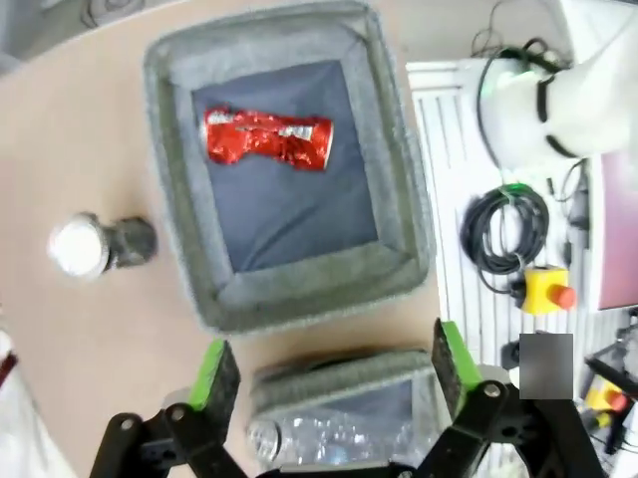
Tell me the distance between the surface at (71, 462) and the surface at (364, 37). In cm, please. Answer in a sentence. I get 71.3 centimetres.
Tell me the distance between the surface at (124, 94) and the surface at (560, 194). In cm, please. Answer in a sentence. I get 68.2 centimetres.
Tell me the distance between the surface at (325, 181) and the surface at (76, 218). In cm, please. Answer in a sentence. I get 24.1 centimetres.
the camera and the surface at (212, 201) less than 60 centimetres apart? (Y/N) Y
As seen in the photo, which lies farther from the camera: the surface at (76, 218) or the surface at (71, 462)? Answer in a sentence. The surface at (71, 462) lies farther out.
